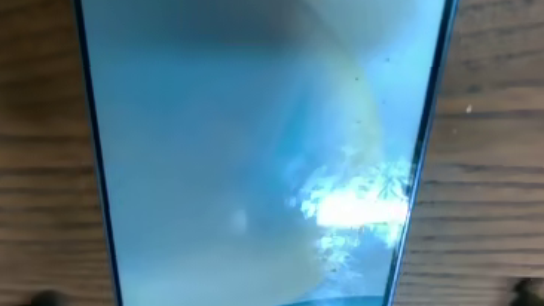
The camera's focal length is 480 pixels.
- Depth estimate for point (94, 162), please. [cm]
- 12.3 cm
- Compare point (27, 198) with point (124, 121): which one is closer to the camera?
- Point (124, 121)
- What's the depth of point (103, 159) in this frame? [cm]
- 11.2 cm
